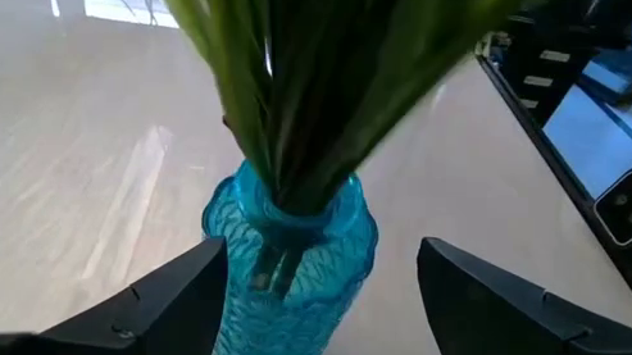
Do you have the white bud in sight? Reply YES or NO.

NO

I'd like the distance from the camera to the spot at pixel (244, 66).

7.7cm

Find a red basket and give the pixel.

Not found

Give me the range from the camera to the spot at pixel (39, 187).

27.2cm

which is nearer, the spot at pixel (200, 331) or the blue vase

The spot at pixel (200, 331)

